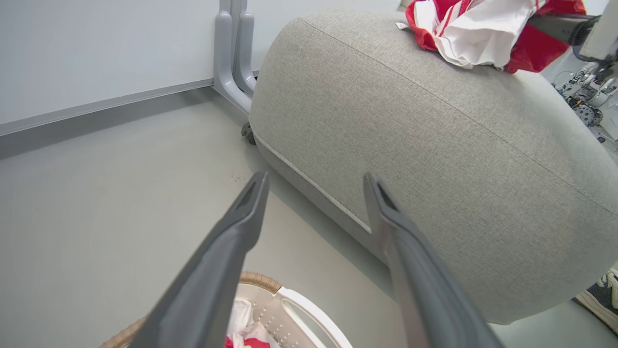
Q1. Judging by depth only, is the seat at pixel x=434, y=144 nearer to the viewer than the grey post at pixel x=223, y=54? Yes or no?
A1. Yes

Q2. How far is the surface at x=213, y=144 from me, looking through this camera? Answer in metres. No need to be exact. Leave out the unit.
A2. 0.58

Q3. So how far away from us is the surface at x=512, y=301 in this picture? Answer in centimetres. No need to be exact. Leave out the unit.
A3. 30

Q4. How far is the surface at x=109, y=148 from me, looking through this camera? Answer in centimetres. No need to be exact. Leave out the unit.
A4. 47

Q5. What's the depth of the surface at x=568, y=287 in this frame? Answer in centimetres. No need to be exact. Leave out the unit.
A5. 27

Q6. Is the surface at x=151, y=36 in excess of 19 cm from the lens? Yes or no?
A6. Yes

